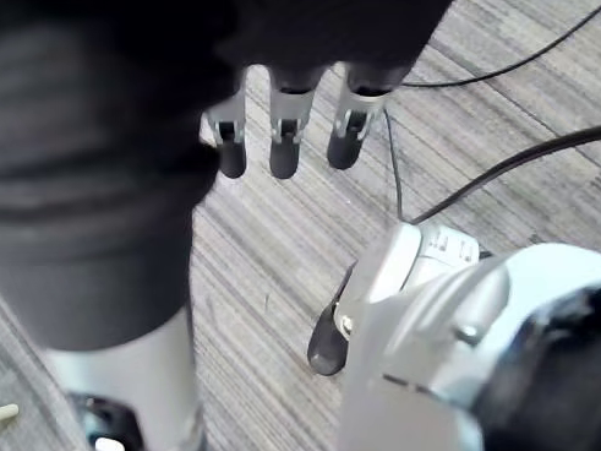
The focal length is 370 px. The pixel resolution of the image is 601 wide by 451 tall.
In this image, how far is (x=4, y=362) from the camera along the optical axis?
699mm

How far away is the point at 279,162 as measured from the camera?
18.7 centimetres

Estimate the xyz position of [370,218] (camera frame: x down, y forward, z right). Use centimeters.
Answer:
(-1.1, 58.9, 10.8)

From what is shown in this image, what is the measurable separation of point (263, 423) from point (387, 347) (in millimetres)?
507

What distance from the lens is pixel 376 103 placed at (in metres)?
0.14

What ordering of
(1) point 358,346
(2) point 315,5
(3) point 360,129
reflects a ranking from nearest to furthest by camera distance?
(2) point 315,5 < (3) point 360,129 < (1) point 358,346

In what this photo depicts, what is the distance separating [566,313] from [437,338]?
0.143 feet

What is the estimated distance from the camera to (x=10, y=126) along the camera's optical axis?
38mm

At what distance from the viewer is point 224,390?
60.5cm

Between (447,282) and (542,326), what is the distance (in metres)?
0.03

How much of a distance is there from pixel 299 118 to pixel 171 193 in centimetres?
11.3

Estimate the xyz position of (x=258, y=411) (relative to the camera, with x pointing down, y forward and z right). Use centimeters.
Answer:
(29.6, 59.1, -6.8)

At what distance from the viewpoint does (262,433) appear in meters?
0.59

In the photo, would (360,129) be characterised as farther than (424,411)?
Yes

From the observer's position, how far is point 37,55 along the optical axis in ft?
0.12

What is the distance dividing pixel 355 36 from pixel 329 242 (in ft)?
1.74

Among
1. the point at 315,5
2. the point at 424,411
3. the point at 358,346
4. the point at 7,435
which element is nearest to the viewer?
the point at 315,5

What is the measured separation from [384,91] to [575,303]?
9.6 centimetres

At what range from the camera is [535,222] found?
1.794ft

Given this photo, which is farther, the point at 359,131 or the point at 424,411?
the point at 359,131

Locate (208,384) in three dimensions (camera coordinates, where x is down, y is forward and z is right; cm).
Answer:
(26.5, 61.1, -15.5)

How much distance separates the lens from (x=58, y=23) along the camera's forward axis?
0.04 m
